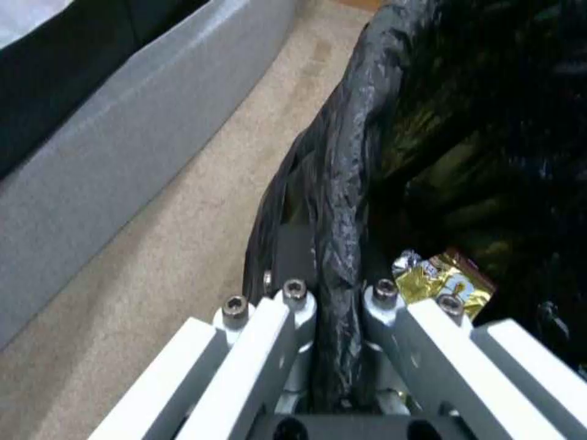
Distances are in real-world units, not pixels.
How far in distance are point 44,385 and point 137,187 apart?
246mm

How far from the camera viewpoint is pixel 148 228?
0.52m

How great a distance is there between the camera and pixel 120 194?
0.48 meters

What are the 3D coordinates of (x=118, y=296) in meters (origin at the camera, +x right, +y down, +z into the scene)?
(-0.272, 0.090, 0.461)

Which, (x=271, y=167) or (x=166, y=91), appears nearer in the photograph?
(x=166, y=91)

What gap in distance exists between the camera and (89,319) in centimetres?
44.1

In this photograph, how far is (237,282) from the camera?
0.48 m

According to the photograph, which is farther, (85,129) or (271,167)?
(271,167)

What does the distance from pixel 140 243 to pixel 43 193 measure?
6.14 inches

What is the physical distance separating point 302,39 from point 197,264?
597mm

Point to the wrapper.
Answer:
(441,282)

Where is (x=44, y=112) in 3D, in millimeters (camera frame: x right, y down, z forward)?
(-285, -92, 338)

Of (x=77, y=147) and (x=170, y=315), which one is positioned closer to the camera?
(x=77, y=147)

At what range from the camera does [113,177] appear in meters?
0.46

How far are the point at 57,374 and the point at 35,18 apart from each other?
0.34 m

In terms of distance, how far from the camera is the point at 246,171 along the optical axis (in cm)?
60.0

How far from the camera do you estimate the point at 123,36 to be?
414mm

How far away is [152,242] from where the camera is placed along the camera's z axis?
509 millimetres
